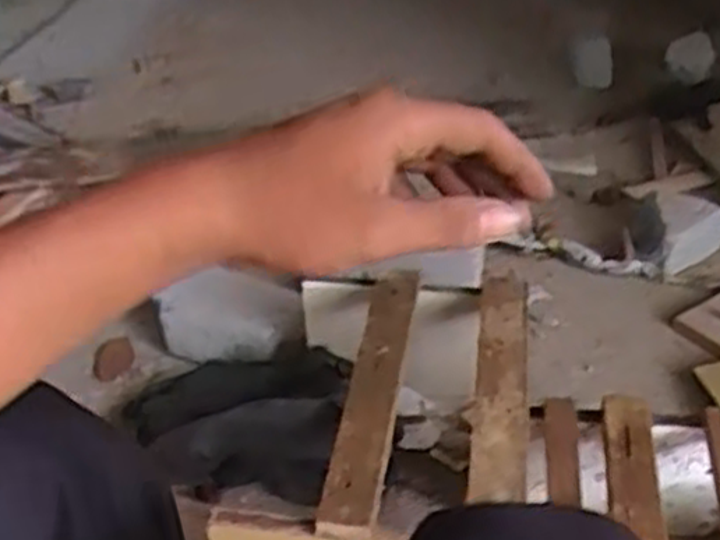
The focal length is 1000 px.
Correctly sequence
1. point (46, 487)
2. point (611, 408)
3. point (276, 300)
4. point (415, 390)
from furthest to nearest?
point (276, 300), point (415, 390), point (611, 408), point (46, 487)

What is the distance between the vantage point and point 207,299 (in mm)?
1258

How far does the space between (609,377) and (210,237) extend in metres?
0.914

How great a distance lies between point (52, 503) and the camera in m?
0.402

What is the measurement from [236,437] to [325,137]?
2.036 ft

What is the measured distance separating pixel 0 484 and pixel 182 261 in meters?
0.111

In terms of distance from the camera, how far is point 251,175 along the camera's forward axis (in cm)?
39.0

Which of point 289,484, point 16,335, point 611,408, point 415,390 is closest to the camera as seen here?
point 16,335

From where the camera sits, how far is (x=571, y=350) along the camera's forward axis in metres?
1.258

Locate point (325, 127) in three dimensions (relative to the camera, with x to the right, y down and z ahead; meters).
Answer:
(-0.012, -0.054, 0.396)

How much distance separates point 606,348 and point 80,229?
998 millimetres

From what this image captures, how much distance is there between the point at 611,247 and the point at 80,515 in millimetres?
1153

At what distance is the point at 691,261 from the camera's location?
139.1cm

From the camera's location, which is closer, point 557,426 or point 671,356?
point 557,426

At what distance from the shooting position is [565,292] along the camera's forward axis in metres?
1.343

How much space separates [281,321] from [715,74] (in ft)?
3.845

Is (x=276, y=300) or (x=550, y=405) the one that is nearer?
(x=550, y=405)

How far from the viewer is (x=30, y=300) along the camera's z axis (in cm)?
35.0

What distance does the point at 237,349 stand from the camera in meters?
1.212

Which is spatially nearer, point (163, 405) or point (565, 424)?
point (565, 424)

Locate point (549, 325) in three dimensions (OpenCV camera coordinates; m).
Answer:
(0.245, 0.072, 1.279)

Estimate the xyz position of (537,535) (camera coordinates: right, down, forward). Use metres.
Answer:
(0.057, 0.085, 0.310)

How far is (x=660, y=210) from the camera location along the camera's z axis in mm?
1395
